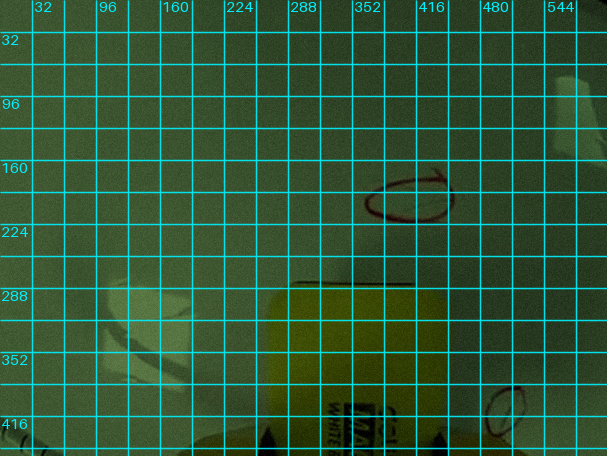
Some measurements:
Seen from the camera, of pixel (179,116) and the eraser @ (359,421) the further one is pixel (179,116).
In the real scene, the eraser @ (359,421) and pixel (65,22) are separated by 26.1 centimeters, point to point.
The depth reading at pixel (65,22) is 18.4 centimeters.
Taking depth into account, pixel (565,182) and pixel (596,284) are 5.1 centimeters apart.
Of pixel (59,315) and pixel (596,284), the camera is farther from pixel (59,315).
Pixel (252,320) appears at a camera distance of 15.9 centimeters.
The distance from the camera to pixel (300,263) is 15.8 centimeters.
